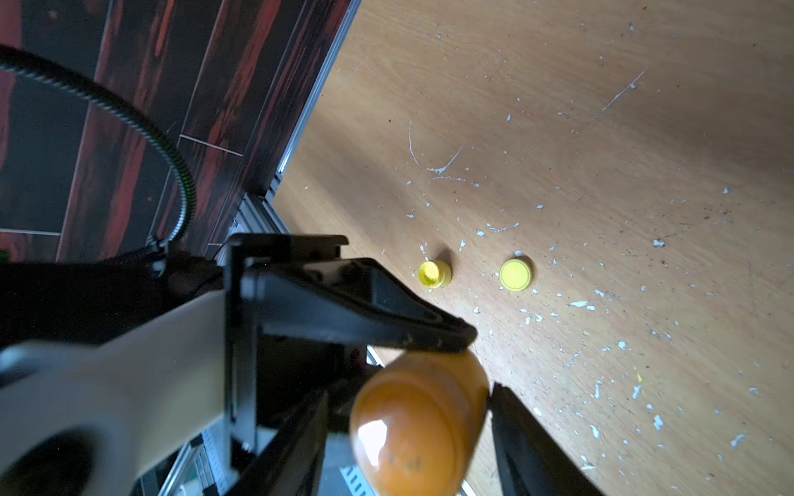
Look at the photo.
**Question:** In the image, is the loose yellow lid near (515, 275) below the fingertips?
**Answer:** No.

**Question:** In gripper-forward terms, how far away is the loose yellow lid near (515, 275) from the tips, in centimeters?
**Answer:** Something like 19.4 cm.

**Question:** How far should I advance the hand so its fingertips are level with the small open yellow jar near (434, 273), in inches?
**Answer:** 8.9 in.

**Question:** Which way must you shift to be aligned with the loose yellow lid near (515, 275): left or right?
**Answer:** Easy: right.

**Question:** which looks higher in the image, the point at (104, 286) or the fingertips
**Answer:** In the image, the point at (104, 286) appears higher than the fingertips.

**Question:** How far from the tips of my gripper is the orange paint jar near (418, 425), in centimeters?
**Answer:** My estimate: 2.6 cm.

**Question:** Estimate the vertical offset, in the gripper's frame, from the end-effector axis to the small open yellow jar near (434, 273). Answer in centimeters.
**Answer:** The TCP, moving up or down in gripper coordinates to center on the small open yellow jar near (434, 273), needs to go 9.2 cm down.

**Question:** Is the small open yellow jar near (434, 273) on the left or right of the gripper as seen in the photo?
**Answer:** For the small open yellow jar near (434, 273), it's right.

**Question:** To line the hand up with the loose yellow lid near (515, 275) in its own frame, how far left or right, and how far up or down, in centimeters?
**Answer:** The sideways and vertical offset from the gripper's axis to the loose yellow lid near (515, 275) is 12.1 cm right and 7.3 cm down.

